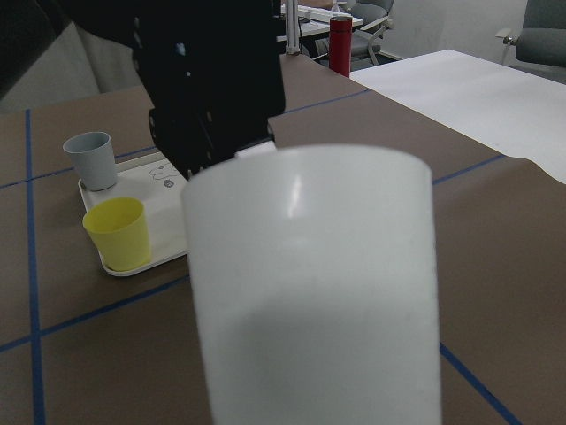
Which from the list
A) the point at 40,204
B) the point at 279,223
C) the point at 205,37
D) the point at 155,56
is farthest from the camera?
the point at 40,204

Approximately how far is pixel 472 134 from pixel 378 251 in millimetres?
1044

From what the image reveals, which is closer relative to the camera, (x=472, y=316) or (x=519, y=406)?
(x=519, y=406)

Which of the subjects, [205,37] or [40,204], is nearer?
[205,37]

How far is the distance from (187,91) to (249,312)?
101 mm

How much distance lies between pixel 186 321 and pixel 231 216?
402mm

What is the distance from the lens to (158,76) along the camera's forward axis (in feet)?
0.62

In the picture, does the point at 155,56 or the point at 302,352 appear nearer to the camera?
the point at 302,352

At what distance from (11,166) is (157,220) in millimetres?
399

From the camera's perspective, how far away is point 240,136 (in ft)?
0.58

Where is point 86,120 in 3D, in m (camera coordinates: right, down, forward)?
(-0.476, -0.217, 0.983)

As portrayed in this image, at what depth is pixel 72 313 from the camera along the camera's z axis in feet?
1.67

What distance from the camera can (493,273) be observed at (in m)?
0.53

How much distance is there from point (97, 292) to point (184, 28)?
0.46 meters

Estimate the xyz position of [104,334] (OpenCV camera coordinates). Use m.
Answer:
(-0.211, 0.145, 0.480)

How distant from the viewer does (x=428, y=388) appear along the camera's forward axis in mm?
132

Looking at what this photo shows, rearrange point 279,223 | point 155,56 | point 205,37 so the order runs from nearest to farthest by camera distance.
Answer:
point 279,223 < point 205,37 < point 155,56

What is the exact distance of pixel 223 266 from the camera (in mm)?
128

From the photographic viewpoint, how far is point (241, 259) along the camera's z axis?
4.86 inches

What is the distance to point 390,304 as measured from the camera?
123 mm

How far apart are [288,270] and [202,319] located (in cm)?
4.2

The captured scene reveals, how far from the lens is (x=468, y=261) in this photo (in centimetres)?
54.6

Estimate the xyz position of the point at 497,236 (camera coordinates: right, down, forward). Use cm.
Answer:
(30.3, 3.7, 58.1)
